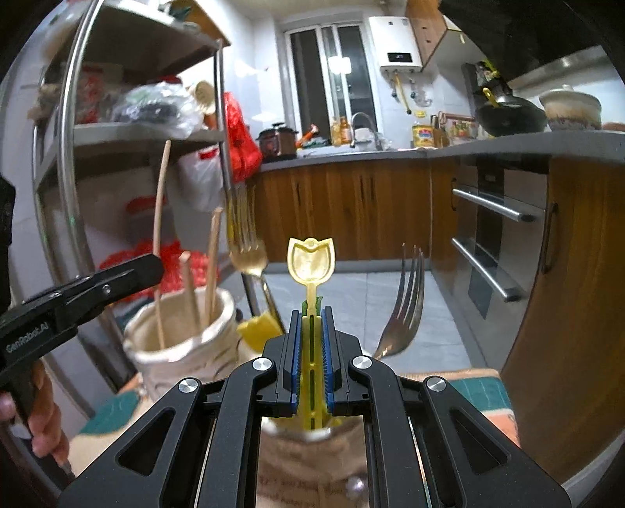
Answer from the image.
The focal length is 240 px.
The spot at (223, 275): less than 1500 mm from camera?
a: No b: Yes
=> b
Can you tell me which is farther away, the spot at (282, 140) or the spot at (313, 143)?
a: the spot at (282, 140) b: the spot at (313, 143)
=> b
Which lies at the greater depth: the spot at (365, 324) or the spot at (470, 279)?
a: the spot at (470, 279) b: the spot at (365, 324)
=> b
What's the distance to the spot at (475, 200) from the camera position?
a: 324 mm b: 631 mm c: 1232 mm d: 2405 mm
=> b
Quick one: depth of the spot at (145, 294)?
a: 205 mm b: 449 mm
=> b
